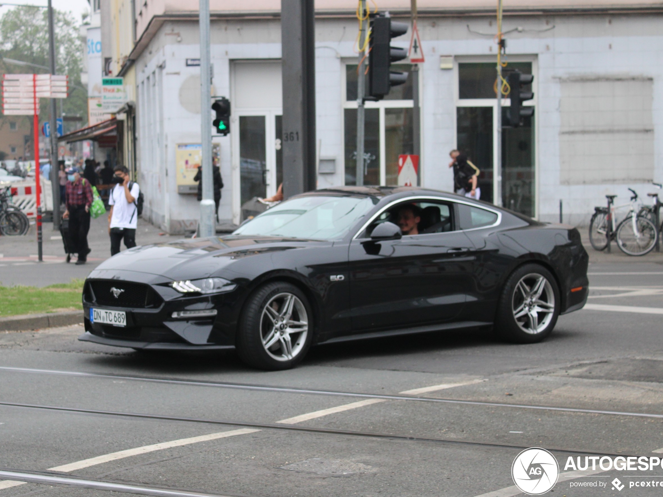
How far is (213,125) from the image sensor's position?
53.0 feet

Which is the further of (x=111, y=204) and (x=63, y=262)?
(x=63, y=262)

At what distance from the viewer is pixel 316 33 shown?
947 inches

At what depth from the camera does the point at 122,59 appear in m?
39.8

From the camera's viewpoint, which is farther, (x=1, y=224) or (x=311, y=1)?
(x=1, y=224)

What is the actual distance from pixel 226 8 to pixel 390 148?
17.5 feet

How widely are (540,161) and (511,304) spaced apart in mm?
16375

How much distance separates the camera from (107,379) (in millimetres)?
7253

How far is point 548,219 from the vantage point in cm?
2482

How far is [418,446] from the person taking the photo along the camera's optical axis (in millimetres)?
5293

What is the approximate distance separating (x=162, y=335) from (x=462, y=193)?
51.6ft

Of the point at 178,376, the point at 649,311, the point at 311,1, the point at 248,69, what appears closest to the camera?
the point at 178,376

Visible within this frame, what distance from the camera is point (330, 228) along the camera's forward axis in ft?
27.1

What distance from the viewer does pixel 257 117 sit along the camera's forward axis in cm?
2455

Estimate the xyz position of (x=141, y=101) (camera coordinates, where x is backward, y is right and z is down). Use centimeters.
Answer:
(-3247, -631, -489)

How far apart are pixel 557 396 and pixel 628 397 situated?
0.47 meters

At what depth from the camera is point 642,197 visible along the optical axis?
2449 centimetres

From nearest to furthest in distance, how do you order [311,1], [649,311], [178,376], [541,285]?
[178,376]
[541,285]
[649,311]
[311,1]

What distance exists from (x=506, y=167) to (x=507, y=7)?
3976 millimetres

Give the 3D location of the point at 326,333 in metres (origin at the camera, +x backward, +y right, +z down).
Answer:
(-7.81, -0.04, 0.68)

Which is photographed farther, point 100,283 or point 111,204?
point 111,204

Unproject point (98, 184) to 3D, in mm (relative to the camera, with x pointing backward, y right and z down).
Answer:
(-42540, -10155, -2812)

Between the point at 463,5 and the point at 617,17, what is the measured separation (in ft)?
12.6
